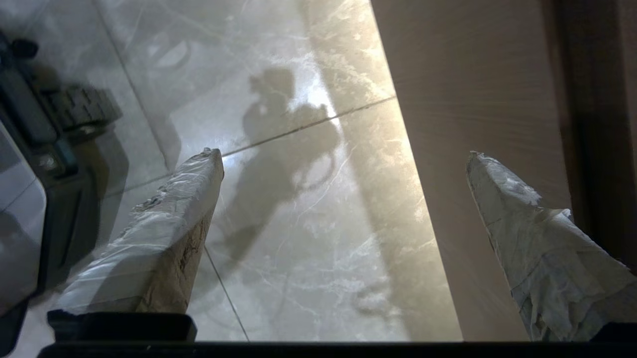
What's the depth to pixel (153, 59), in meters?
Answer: around 0.558 m
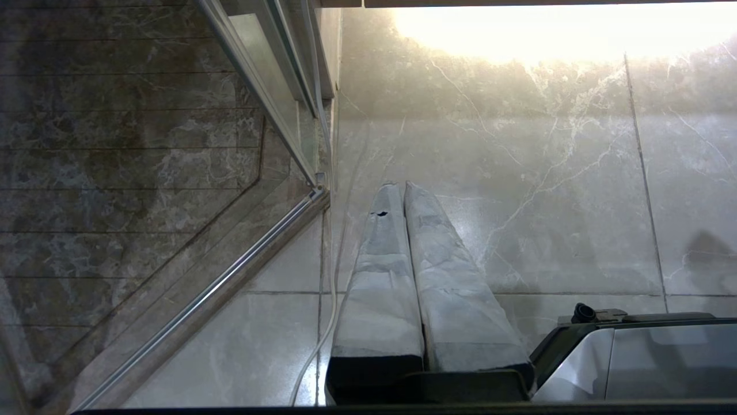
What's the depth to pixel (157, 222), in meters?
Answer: around 0.656 m
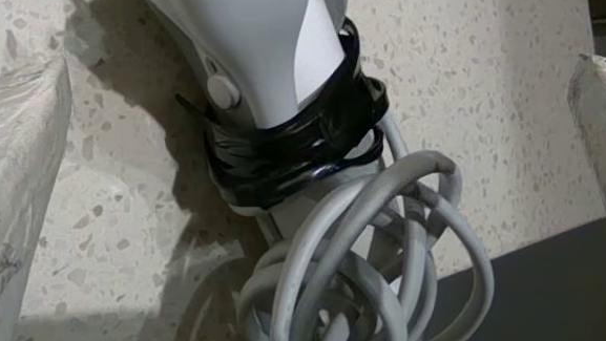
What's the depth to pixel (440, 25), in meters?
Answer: around 0.257 m
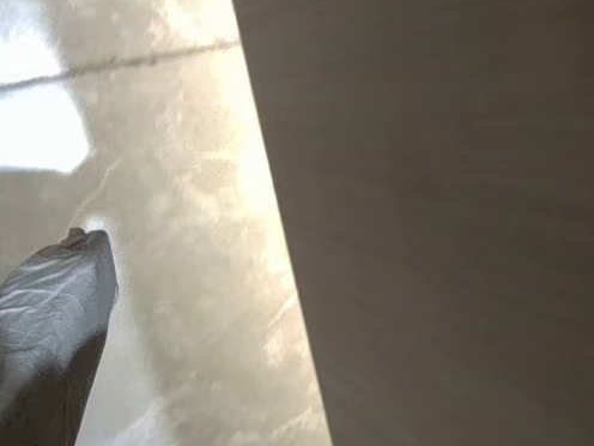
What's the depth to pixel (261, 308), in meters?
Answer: around 0.622 m
